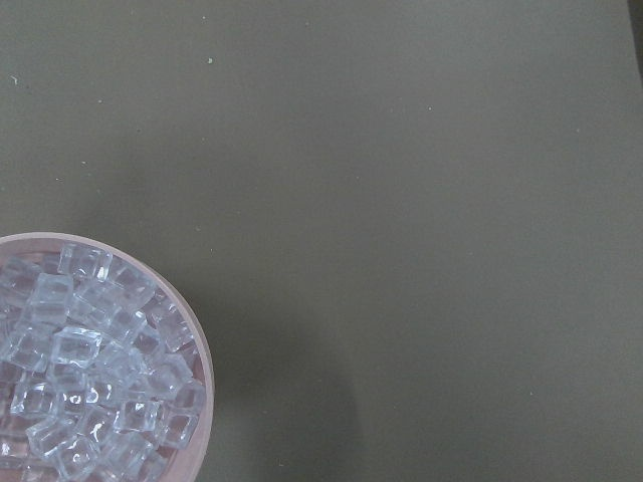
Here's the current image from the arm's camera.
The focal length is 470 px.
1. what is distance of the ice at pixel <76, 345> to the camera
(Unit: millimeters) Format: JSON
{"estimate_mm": 303}
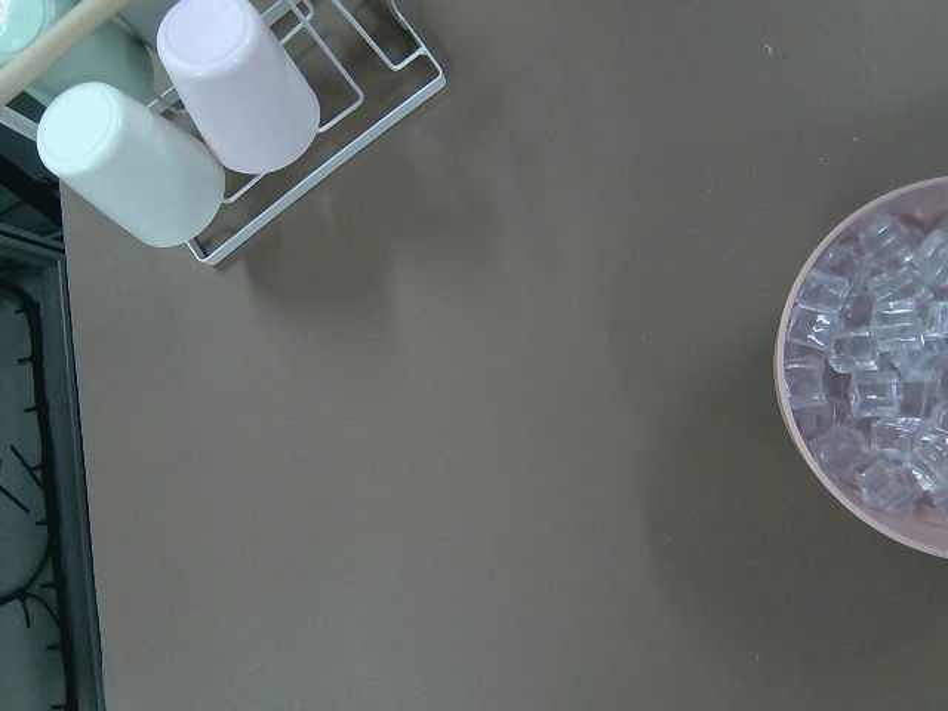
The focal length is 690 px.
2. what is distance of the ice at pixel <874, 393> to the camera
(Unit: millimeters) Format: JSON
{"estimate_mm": 398}
